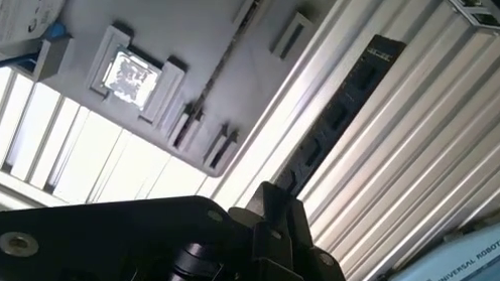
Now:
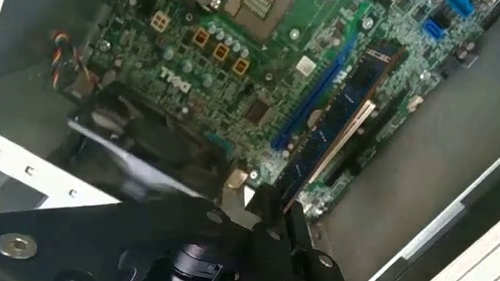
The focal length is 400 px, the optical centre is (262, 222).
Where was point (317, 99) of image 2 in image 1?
out of view
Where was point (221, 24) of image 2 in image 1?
out of view
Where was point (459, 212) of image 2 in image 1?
out of view
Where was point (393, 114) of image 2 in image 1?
out of view
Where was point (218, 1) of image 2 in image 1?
out of view
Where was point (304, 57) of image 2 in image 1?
out of view
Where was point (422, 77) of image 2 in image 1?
out of view
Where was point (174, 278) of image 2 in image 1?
on the gripper
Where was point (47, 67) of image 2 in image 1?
out of view
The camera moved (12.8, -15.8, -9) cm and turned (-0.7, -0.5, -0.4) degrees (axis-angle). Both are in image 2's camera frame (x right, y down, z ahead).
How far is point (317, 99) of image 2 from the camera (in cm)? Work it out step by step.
Match in image 1: out of view, so can't triangulate
Estimated depth ≈ 33.4 cm
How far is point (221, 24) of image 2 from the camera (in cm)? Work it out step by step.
Match in image 1: out of view, so can't triangulate
Estimated depth ≈ 30.5 cm
